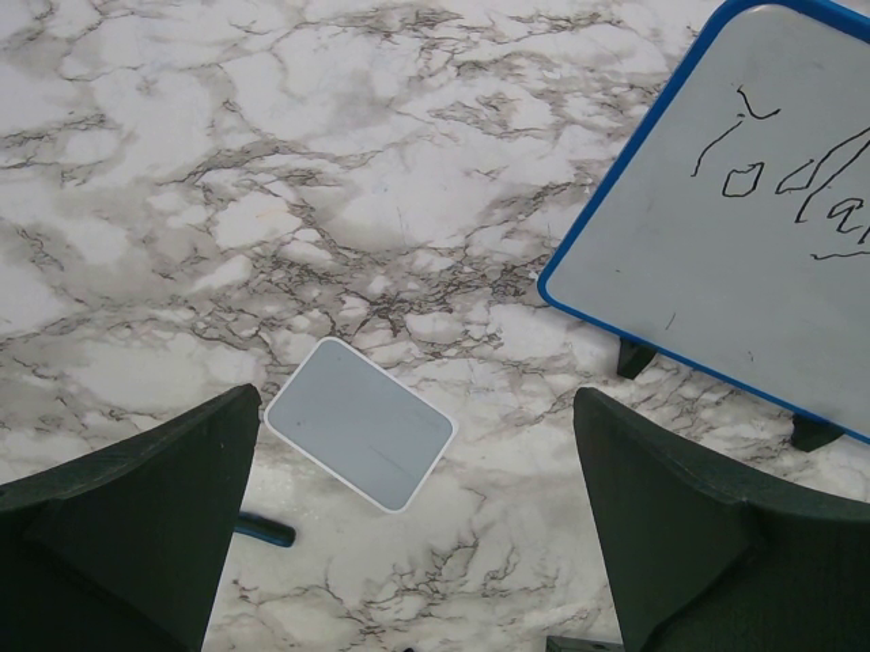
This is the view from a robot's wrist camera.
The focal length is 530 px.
Query: How far should you strafe to line up with the propped whiteboard at (717,250)?
a) left 15.6 cm b) right 15.6 cm
Result: b)
Query: Please estimate how far the propped whiteboard at (717,250) lies ahead of the gripper tips along its pointing axis.
a) 8.9 cm b) 13.6 cm c) 20.8 cm
Result: b)
